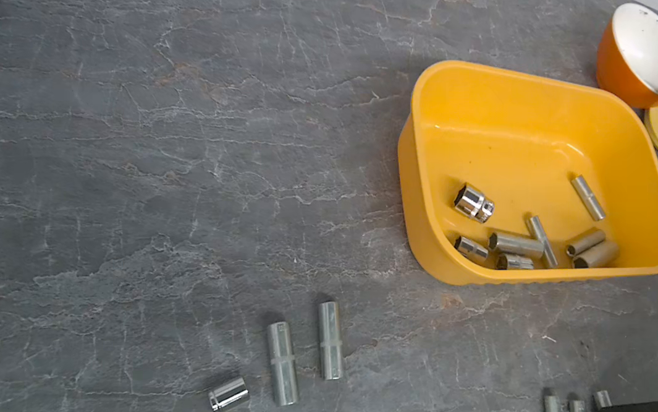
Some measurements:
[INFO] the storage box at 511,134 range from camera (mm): 381
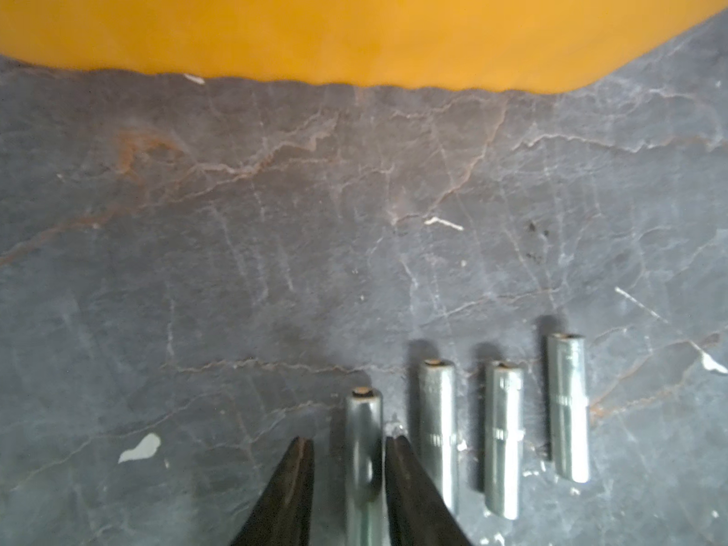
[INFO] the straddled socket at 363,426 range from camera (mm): 93
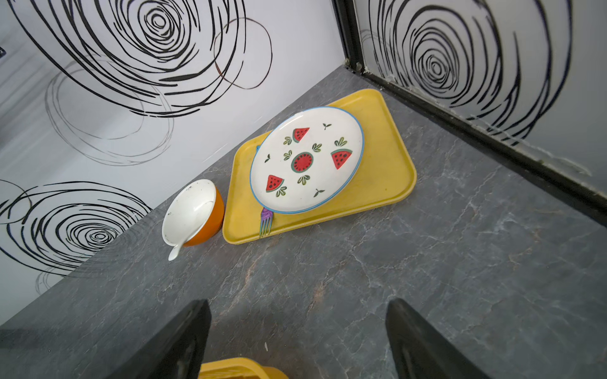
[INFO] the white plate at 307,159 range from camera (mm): 362
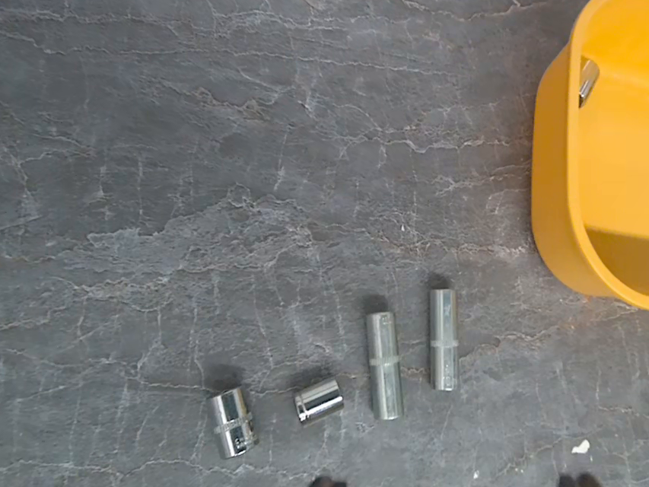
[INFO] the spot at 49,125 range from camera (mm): 269
